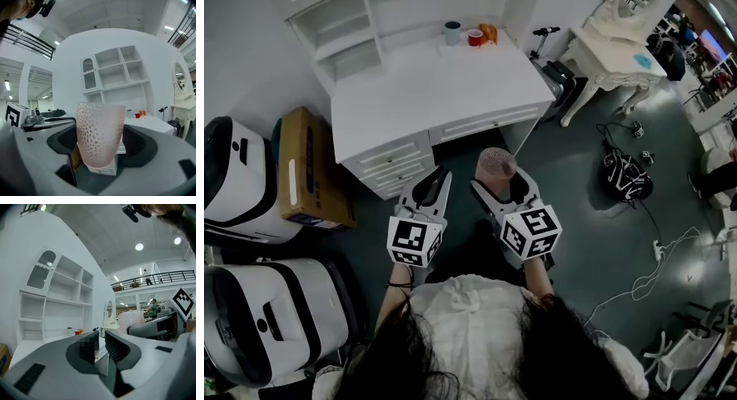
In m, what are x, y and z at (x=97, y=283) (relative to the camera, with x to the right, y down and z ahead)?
(-0.019, -0.551, 1.631)

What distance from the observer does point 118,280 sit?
5.90 m

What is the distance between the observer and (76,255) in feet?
3.62

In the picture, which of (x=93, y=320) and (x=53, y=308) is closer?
(x=53, y=308)

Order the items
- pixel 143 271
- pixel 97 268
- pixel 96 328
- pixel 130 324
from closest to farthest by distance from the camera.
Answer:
1. pixel 130 324
2. pixel 96 328
3. pixel 97 268
4. pixel 143 271

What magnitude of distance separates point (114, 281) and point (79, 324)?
20.110 feet

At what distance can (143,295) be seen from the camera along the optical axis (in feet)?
11.44

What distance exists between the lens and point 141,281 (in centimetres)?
390.0

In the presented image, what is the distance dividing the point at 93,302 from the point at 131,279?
4257 millimetres

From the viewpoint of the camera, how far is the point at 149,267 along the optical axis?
3914 mm

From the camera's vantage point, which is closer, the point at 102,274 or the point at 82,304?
the point at 82,304

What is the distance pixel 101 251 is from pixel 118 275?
2.93 metres

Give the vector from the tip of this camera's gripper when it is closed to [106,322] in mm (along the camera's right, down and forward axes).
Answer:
(224, 536, 1516)

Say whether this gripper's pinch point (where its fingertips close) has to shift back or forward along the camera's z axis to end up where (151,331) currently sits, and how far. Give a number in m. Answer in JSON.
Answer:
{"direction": "back", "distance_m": 0.028}

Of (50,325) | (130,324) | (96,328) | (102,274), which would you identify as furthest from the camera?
(102,274)

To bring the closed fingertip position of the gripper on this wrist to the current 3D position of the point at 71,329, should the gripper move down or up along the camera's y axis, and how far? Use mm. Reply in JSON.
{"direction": "down", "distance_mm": 345}

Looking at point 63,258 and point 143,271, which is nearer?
point 63,258

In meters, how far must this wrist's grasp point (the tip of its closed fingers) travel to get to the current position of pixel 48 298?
0.76

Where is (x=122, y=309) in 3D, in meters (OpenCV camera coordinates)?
(2.846, 0.880, 6.411)

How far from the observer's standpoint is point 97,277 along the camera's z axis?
1670mm

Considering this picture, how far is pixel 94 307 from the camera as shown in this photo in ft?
4.63

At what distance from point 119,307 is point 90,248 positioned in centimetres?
652.2

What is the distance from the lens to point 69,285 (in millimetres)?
940

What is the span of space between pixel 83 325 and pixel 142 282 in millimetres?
5184

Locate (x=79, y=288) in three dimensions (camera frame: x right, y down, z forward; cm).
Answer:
(-27.9, -20.8, 85.5)

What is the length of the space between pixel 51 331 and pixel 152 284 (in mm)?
4994

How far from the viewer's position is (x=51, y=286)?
728mm
